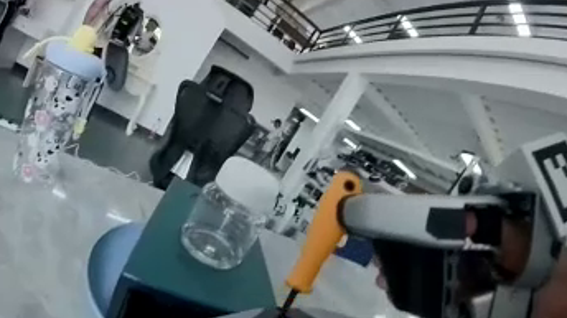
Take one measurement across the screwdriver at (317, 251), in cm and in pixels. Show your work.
Real size ≈ 8.9 cm
Opposite edges: (300, 294), (350, 172)
Size in the image = √((350 - 300)² + (294 - 172)²) = 132 px
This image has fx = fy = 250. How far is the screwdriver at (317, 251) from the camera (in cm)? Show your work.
Distance from the camera = focal length × real size / size in the image = 250 × 8.9 / 132 = 16.9 cm
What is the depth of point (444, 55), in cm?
213.8
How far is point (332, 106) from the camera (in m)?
3.47
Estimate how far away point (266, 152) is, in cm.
661.1
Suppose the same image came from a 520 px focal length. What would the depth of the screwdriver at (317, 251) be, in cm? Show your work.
Distance from the camera = focal length × real size / size in the image = 520 × 8.9 / 132 = 35.1 cm
